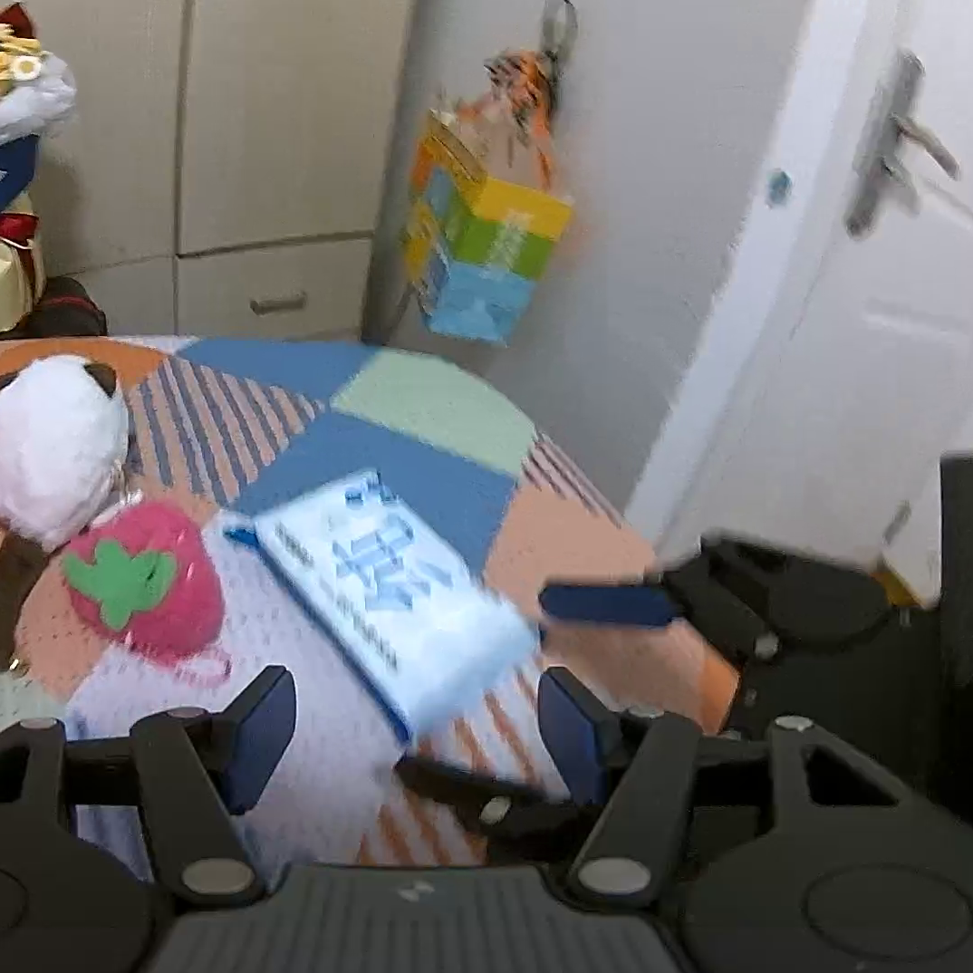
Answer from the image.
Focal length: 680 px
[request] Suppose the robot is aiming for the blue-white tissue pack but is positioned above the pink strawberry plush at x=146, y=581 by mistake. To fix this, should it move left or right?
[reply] right
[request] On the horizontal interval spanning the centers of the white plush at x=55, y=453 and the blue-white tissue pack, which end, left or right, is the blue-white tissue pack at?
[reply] right
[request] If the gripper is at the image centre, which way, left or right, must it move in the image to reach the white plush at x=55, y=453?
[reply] left
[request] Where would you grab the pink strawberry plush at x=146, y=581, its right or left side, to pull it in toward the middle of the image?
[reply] right
